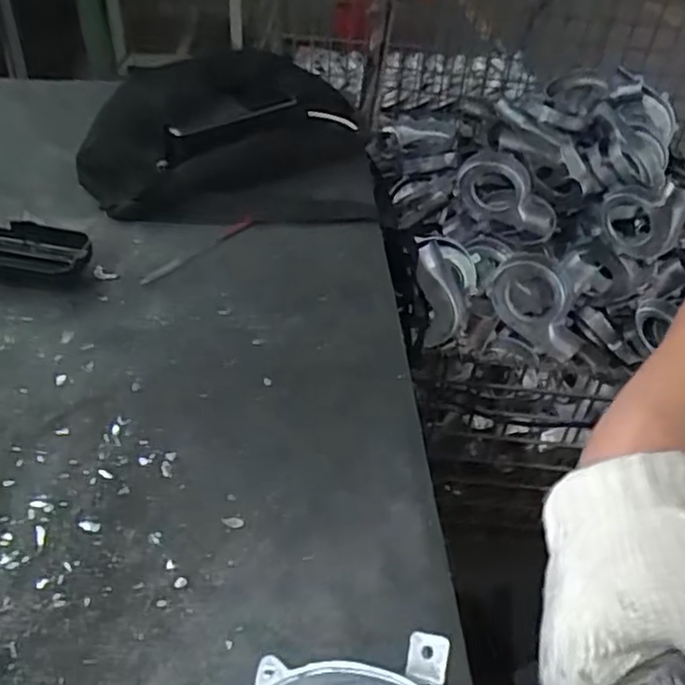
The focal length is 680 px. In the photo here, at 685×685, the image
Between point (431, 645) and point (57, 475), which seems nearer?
point (431, 645)

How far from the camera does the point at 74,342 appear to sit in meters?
0.447

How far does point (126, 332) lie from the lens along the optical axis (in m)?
0.456

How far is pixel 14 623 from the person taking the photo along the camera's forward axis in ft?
1.009

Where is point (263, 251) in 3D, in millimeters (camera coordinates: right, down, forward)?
(-62, -72, 535)

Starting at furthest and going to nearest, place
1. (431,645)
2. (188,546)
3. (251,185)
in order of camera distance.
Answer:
1. (251,185)
2. (188,546)
3. (431,645)

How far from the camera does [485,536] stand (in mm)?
1094

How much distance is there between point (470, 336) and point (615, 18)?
0.916 meters

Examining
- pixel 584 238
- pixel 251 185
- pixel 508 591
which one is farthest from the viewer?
pixel 584 238

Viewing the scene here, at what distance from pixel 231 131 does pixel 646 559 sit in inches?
18.90

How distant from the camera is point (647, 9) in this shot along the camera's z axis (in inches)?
55.40

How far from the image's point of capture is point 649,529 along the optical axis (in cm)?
23.8

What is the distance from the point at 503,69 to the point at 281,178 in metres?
1.470

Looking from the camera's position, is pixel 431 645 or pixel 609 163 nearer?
pixel 431 645

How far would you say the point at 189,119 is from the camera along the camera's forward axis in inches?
23.11

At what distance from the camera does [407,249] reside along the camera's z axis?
0.749 m

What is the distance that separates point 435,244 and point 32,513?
35.82 inches

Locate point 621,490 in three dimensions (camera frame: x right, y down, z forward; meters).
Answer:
(0.104, 0.055, 0.253)

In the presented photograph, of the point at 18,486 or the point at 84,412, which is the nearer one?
the point at 18,486

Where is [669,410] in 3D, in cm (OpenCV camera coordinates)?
(13.8, 2.9, 28.6)

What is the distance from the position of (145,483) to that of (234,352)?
11.3cm

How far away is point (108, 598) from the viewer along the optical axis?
12.60 inches

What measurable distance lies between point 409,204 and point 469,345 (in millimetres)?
310
